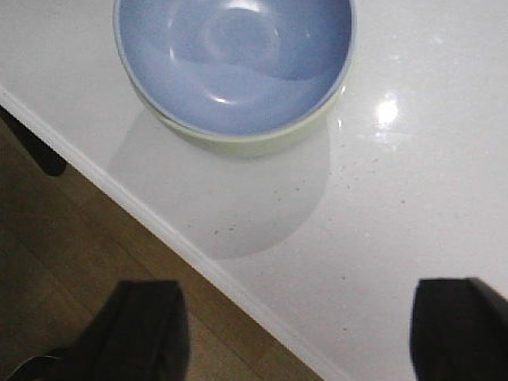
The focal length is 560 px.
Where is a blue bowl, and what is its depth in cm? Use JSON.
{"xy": [234, 10], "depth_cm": 36.8}
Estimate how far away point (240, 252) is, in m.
0.332
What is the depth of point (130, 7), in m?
0.316
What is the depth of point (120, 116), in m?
0.374
